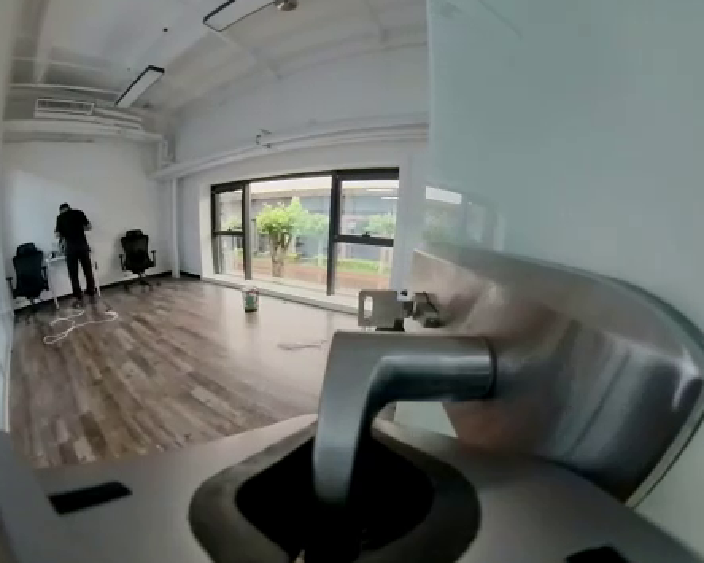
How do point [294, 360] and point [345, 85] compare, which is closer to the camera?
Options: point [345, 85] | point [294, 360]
point [294, 360]
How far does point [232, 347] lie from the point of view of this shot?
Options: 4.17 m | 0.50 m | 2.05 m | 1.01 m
2.05 m
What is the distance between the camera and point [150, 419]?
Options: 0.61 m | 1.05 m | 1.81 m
1.05 m
